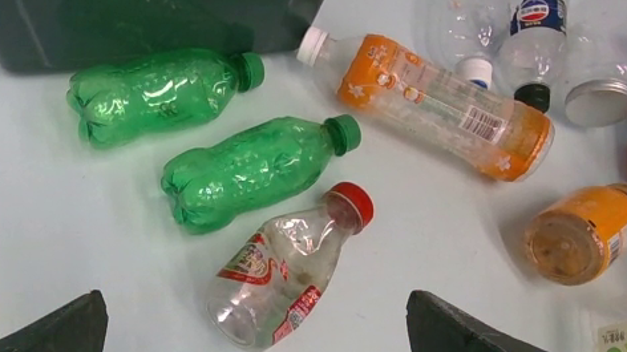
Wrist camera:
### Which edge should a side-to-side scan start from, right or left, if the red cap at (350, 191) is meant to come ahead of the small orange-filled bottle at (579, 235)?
left

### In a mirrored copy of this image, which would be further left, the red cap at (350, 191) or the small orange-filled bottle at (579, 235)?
the small orange-filled bottle

